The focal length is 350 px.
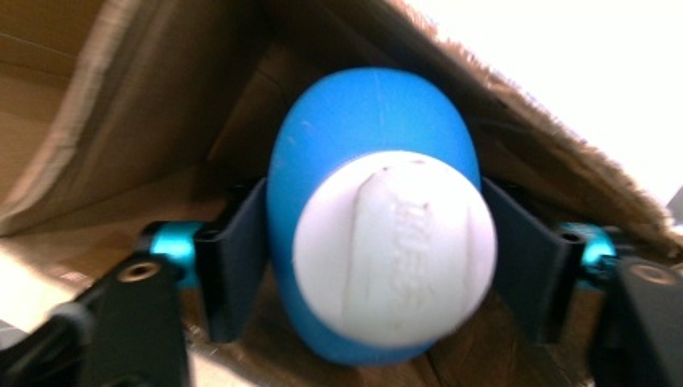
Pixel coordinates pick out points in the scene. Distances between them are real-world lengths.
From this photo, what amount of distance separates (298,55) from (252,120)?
0.053m

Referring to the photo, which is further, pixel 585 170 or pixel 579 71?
pixel 579 71

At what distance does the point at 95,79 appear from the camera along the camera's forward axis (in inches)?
2.95

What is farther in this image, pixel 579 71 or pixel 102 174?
pixel 579 71

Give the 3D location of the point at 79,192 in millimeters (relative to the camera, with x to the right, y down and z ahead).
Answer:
(-72, 0, 95)

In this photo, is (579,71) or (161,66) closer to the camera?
(161,66)

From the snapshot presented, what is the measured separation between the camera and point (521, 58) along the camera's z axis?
237 millimetres

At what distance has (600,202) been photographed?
3.16 inches

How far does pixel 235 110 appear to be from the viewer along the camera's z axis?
0.234 m

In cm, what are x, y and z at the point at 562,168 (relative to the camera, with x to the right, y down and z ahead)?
(6.2, -0.7, 9.7)

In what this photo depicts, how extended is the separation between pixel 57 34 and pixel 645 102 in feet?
1.223

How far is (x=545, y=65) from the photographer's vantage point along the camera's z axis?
0.238 m

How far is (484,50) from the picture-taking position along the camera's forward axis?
23.5cm

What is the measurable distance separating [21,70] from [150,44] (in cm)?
14.1

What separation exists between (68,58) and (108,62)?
0.172 metres

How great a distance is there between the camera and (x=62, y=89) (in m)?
0.183

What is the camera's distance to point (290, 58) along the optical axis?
0.751 ft

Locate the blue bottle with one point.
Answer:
(363, 145)
